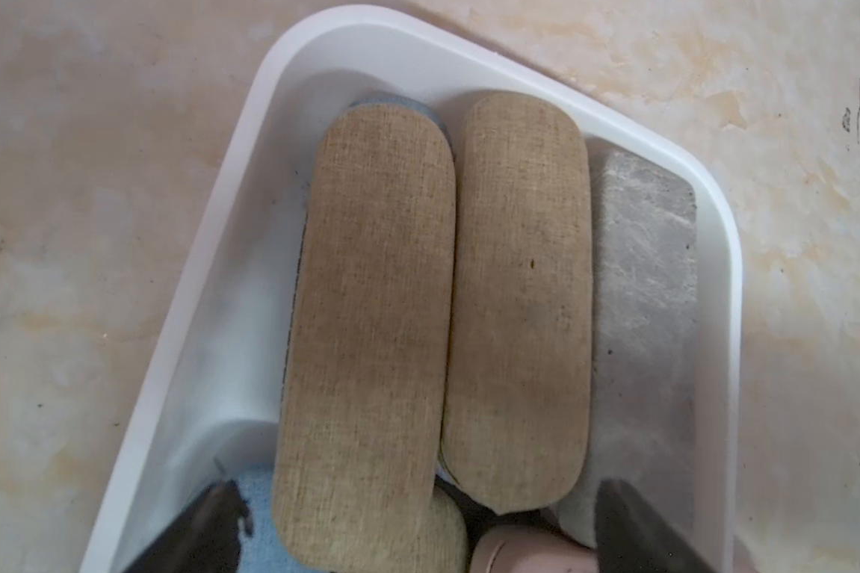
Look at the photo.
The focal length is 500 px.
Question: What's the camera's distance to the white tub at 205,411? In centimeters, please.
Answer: about 22 centimeters

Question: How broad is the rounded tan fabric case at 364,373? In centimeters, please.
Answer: about 6 centimeters

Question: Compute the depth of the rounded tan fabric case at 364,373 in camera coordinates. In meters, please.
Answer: about 0.18 meters

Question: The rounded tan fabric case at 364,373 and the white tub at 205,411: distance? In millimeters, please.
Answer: about 89 millimeters

